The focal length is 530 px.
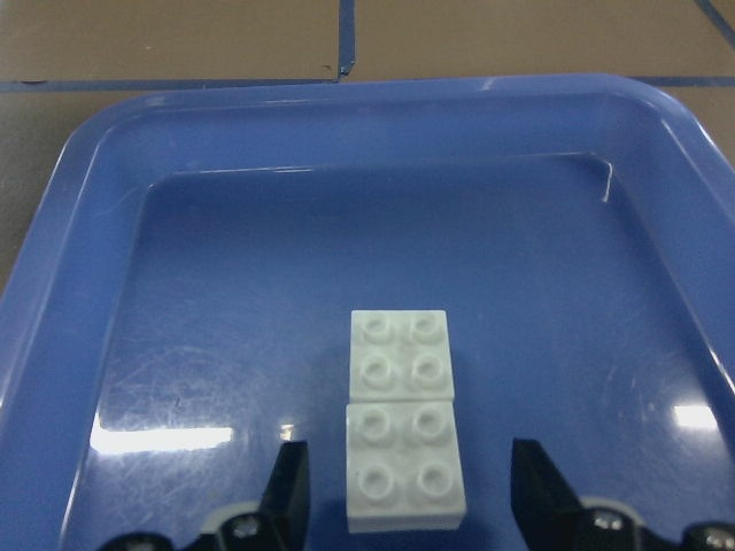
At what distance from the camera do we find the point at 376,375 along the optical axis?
165 millimetres

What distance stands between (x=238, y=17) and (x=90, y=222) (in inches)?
7.86

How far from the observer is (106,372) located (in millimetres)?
189

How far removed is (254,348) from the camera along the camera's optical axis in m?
0.195

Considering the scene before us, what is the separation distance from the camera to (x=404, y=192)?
0.802 feet

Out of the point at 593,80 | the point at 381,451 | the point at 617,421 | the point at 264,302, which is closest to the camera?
the point at 381,451

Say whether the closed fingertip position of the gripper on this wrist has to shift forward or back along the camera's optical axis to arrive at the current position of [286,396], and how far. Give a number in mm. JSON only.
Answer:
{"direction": "forward", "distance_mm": 24}

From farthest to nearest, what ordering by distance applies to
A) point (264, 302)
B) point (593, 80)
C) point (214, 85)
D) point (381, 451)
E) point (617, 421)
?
point (214, 85) → point (593, 80) → point (264, 302) → point (617, 421) → point (381, 451)

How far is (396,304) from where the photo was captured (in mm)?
207

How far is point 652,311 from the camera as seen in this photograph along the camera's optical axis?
204 millimetres

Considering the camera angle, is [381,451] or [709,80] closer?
[381,451]

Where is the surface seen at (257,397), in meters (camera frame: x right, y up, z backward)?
(-0.038, -0.042, -0.183)

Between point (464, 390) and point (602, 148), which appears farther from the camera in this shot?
point (602, 148)

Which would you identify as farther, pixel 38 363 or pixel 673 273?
pixel 673 273

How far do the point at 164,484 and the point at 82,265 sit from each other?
89 mm

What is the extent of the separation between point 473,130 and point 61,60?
247 millimetres

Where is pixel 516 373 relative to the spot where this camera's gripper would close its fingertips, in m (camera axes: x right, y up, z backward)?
(0.040, 0.023, -0.028)

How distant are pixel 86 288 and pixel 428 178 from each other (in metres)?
0.152

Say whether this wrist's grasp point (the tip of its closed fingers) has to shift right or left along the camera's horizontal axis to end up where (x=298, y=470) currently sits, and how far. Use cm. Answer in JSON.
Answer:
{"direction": "left", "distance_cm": 3.0}

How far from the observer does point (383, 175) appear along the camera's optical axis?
251 mm

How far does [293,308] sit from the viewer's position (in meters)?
0.206

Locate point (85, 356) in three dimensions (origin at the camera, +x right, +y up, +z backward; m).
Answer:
(-0.101, -0.029, -0.189)

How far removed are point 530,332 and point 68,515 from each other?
164 millimetres

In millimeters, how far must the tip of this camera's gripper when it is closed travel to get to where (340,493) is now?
23

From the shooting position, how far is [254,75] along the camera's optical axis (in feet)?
1.002

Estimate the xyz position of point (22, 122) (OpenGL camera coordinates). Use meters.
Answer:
(-0.182, 0.080, -0.278)

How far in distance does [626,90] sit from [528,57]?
0.296 feet
